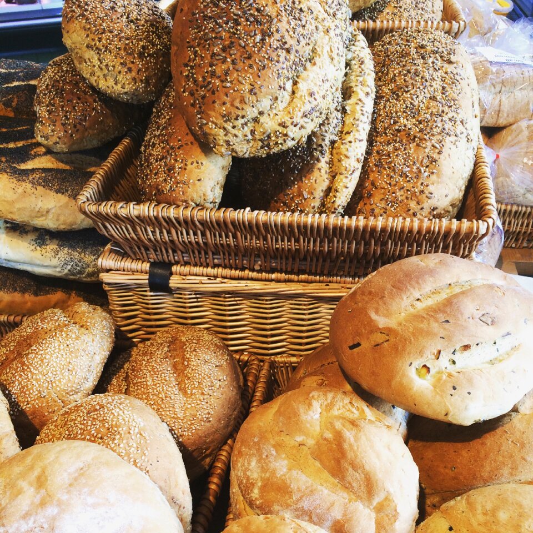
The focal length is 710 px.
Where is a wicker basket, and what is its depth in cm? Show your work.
Location: (270, 228)
Endpoints: (80, 208), (477, 241)
Span in pixels = sqrt((477 - 80)^2 + (241 - 208)^2) = 398 px
Actual span: about 45.0 cm
Depth = focal length * actual span / span in pixels = 710 * 45.0 / 398 = 80.3 cm
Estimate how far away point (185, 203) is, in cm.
80.5
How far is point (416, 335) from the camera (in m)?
0.66
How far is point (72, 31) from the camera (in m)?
0.84
